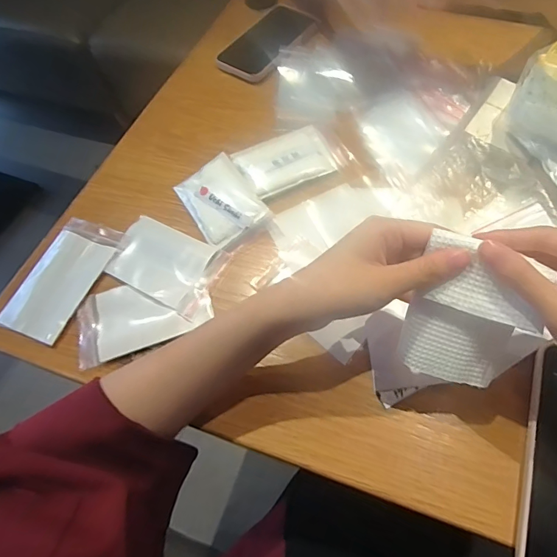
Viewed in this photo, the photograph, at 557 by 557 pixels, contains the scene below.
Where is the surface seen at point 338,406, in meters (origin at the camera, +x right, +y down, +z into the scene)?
(0.050, 0.100, 0.336)

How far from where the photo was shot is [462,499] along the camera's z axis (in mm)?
298

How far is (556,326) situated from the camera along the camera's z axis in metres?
0.221

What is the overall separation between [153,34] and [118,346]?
4.128 ft

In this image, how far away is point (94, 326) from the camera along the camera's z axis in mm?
391

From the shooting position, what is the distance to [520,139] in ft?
1.166

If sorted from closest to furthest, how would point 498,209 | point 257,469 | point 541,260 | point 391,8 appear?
point 541,260
point 498,209
point 391,8
point 257,469

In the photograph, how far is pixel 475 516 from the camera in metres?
0.295

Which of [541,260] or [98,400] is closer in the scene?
[541,260]

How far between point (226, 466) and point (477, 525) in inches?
31.95

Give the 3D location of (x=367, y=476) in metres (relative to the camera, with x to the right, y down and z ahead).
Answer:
(0.067, 0.142, 0.312)

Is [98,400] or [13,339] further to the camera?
[13,339]

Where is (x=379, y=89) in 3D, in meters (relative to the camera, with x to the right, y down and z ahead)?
(0.121, -0.226, 0.455)

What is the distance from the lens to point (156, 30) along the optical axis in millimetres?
1296

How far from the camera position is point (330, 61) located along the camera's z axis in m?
0.486

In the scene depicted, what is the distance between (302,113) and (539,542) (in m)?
0.432

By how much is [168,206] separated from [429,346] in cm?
29.7

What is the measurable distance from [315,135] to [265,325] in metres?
0.263

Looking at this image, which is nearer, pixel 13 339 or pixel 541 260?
pixel 541 260

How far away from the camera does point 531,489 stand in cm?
28.4

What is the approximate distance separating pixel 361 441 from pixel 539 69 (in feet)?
1.100

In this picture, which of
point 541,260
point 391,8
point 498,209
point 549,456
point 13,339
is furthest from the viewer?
point 391,8

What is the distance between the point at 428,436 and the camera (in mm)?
312
